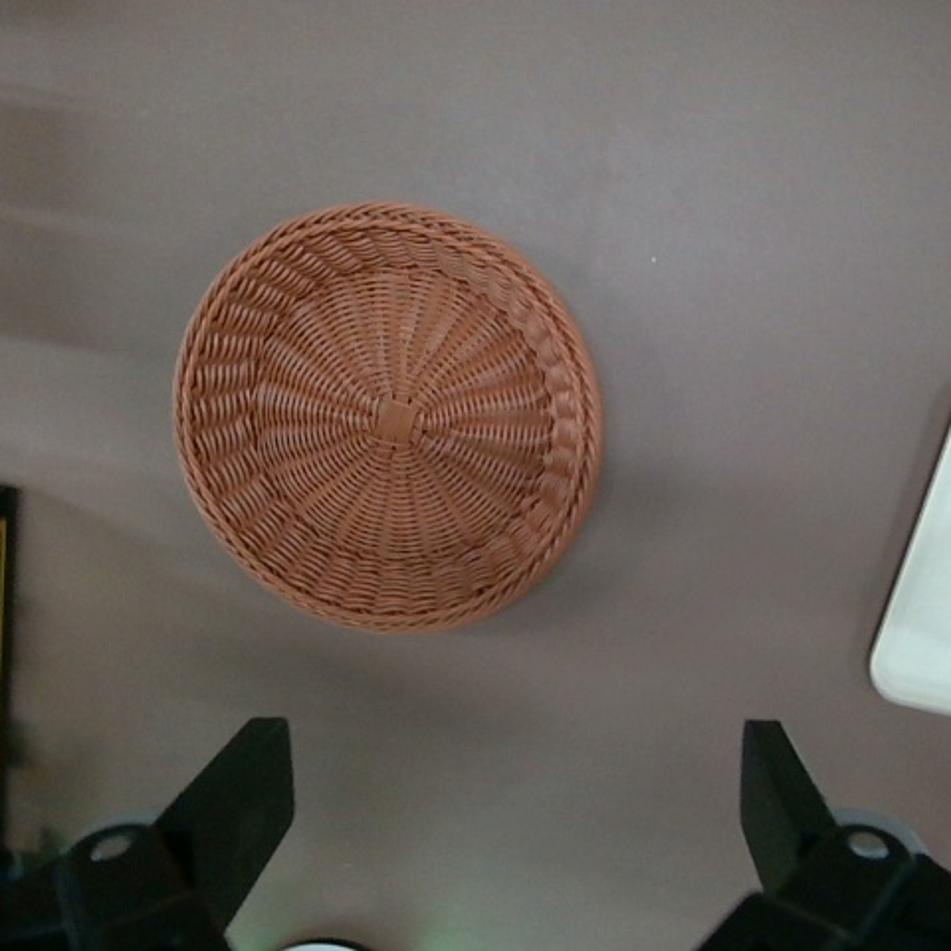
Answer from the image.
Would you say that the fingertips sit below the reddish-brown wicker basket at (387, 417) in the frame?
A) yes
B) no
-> A
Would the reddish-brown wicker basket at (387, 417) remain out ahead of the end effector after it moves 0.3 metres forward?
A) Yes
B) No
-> A
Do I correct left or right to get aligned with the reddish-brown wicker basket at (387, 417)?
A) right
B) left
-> B
